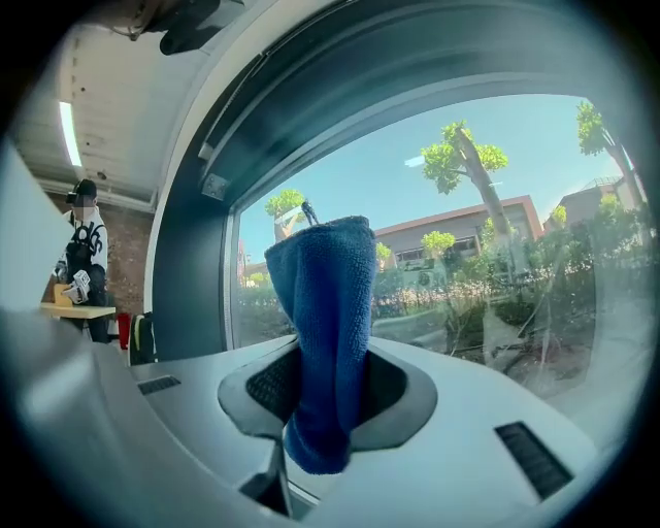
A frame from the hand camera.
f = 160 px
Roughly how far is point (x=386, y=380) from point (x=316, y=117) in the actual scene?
233 millimeters
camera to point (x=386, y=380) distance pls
64 millimeters
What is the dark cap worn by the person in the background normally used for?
A cap is normally used to cover the head and shade the eyes from light.
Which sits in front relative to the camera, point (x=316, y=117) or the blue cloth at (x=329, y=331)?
The blue cloth at (x=329, y=331)
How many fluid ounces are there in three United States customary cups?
Three United States customary cups contain 24 United States fluid ounces.
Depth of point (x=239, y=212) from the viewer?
278 millimeters
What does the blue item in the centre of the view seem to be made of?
It seems to be made of a soft, fuzzy fabric, similar to towelling or microfibre.
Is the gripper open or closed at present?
The gripper appears to be closed on the item between its jaws.
